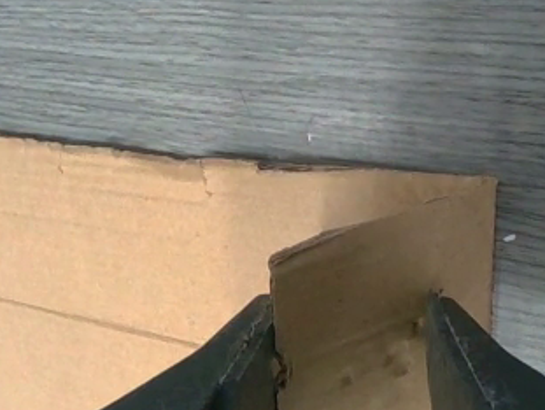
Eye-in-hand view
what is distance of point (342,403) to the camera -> approx. 14.0 centimeters
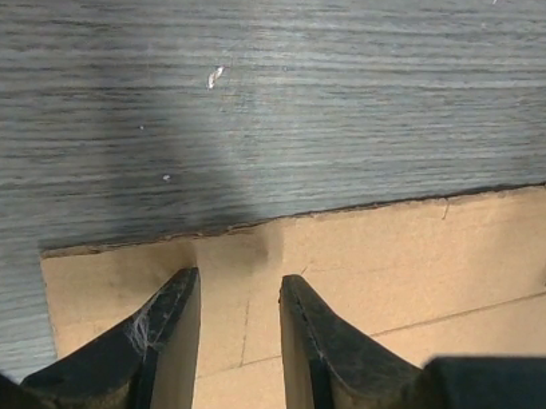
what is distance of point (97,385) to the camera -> approx. 6.8 centimeters
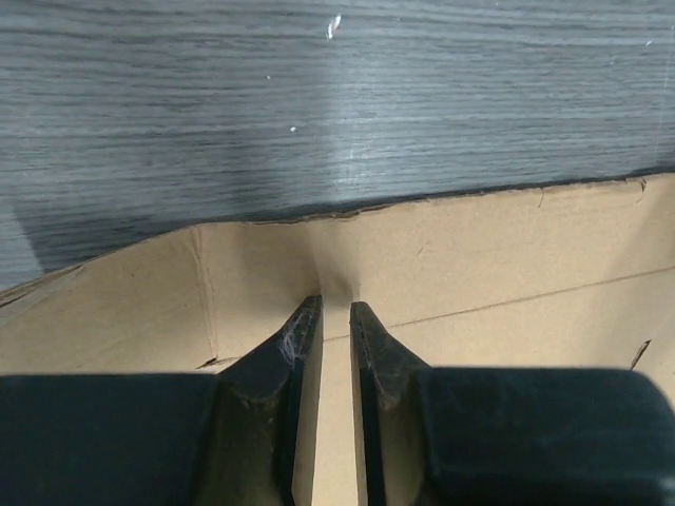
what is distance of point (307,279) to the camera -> approx. 14.7 centimeters
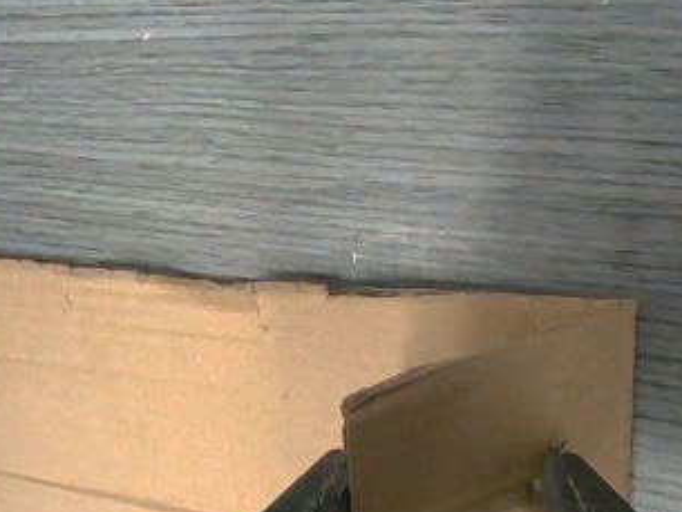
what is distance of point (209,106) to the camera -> approx. 18.0 centimeters
